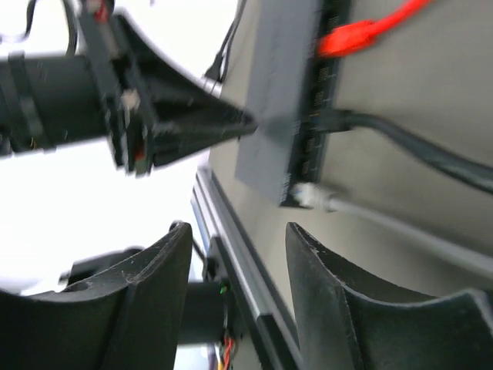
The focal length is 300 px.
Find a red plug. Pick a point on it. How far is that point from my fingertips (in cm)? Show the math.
Where the fingertips would meet: pixel (238, 228), depth ~ 14.9 cm
Red plug: pixel (350, 36), depth ~ 15.4 cm
Ahead = object depth - fingertip depth = 15.4 - 14.9 = 0.5 cm
Right of the fingertips ~ 5.7 cm
Down from the fingertips ~ -9.8 cm
Straight-line distance = sqrt(ahead**2 + right**2 + down**2) = sqrt(0.5**2 + 5.7**2 + (-9.8)**2) = 11.3 cm
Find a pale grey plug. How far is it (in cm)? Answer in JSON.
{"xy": [312, 196], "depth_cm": 17.4}
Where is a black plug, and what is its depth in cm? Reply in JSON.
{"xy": [339, 120], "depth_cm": 15.8}
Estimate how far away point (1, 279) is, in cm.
55.4
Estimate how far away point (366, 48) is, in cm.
16.4
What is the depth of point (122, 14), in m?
0.203
